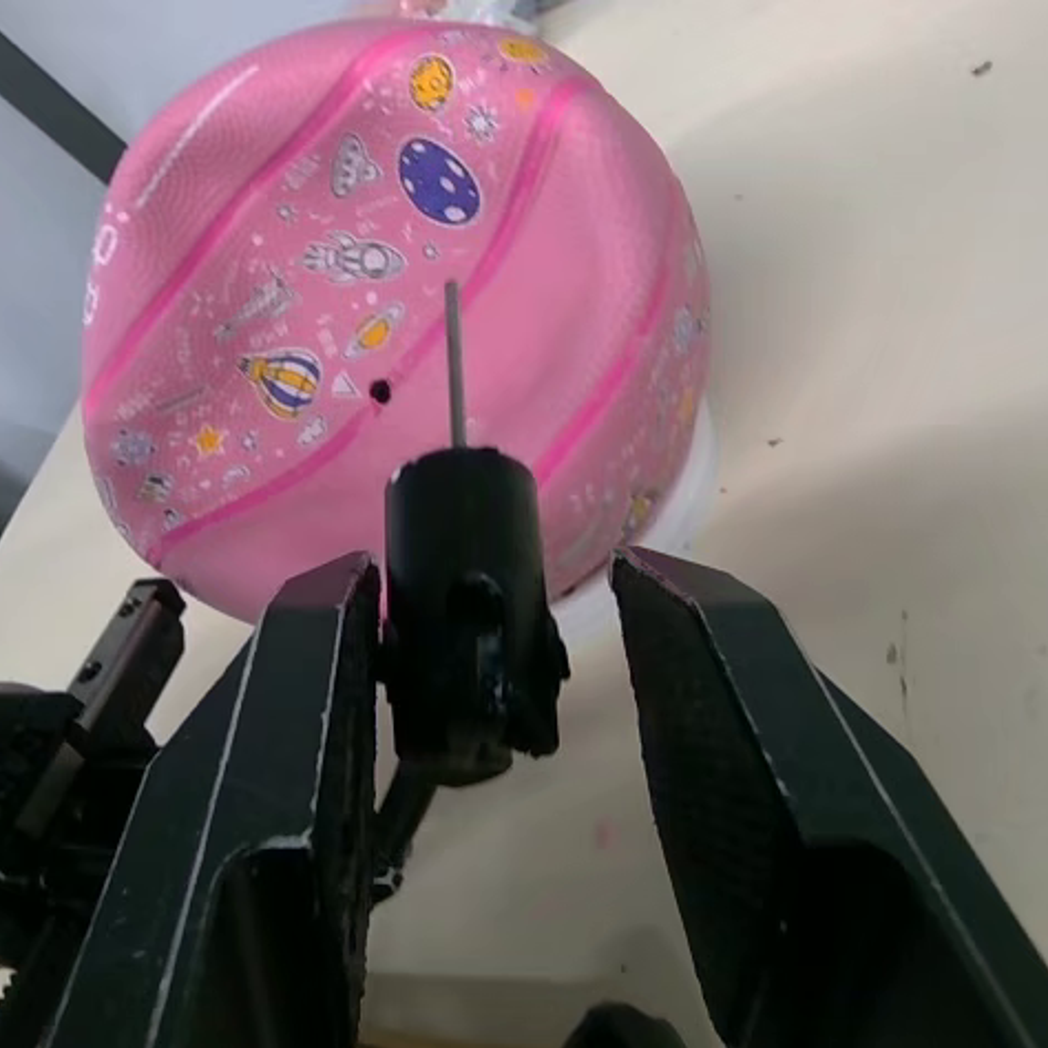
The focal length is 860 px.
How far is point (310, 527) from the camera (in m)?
0.223
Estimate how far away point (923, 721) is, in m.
0.164
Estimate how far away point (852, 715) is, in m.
0.065
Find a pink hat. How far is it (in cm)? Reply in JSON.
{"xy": [361, 164], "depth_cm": 20.5}
